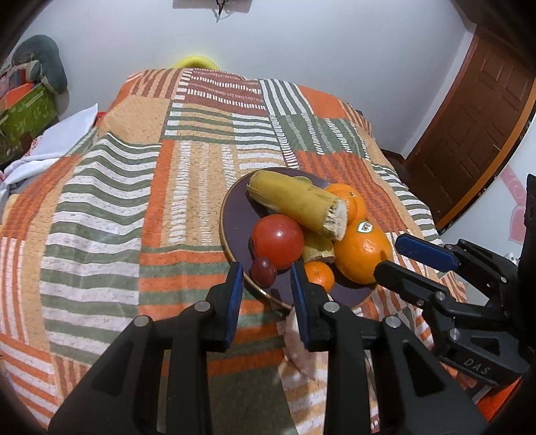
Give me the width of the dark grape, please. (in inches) roughly 0.9 in
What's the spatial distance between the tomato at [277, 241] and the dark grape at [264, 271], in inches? roughly 1.1 in
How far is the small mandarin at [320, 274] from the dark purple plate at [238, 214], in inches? roughly 3.9 in
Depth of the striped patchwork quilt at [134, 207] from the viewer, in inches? roughly 7.4 in
